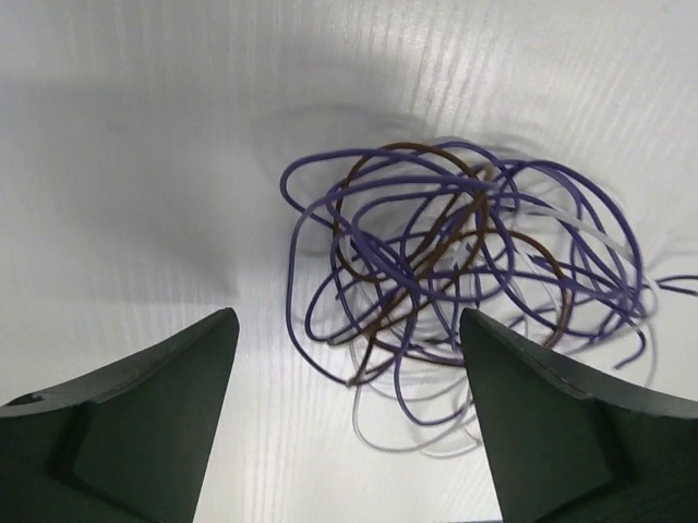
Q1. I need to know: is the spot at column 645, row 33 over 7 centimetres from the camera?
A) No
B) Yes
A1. B) Yes

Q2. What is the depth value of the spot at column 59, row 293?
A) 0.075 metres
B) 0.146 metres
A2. B) 0.146 metres

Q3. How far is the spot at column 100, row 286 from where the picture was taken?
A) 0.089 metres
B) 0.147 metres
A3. B) 0.147 metres

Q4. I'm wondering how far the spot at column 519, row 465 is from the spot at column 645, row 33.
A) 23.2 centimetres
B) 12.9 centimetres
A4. B) 12.9 centimetres

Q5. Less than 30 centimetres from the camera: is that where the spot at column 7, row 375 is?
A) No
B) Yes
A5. B) Yes

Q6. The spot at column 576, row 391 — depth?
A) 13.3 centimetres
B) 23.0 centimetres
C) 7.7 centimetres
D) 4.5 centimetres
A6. C) 7.7 centimetres

